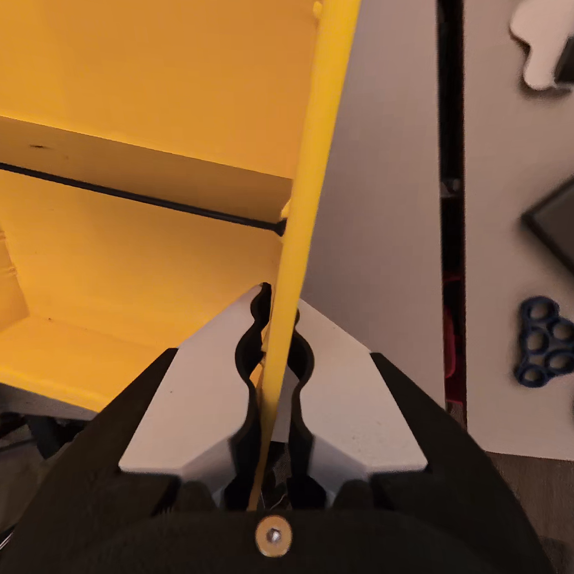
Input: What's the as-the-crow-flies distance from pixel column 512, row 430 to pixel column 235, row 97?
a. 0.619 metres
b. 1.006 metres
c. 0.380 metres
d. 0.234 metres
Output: c.
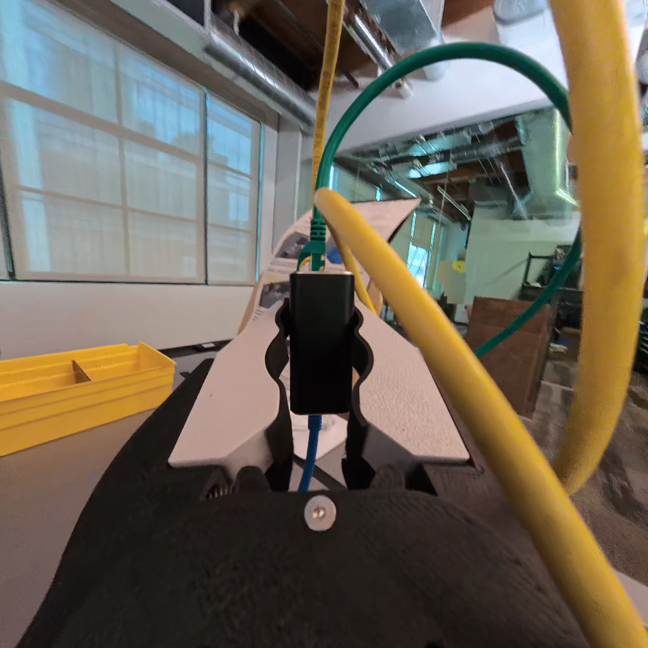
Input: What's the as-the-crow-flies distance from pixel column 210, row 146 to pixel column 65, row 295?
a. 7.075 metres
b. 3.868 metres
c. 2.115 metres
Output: c.
